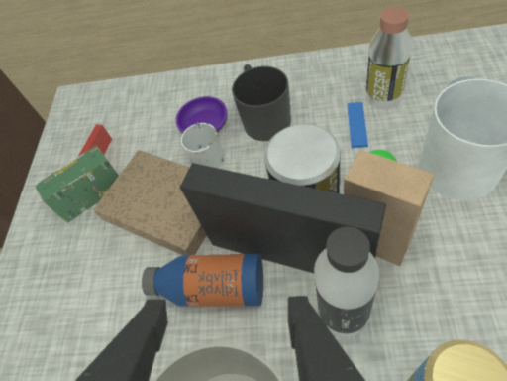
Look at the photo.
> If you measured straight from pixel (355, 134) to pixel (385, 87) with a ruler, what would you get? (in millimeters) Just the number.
68
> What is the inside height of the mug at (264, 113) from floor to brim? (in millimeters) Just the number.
63
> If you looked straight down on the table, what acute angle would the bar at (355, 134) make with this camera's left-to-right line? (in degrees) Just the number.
87
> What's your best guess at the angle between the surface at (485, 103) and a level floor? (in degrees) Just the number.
90
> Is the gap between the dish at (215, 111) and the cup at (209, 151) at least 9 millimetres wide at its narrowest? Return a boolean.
false
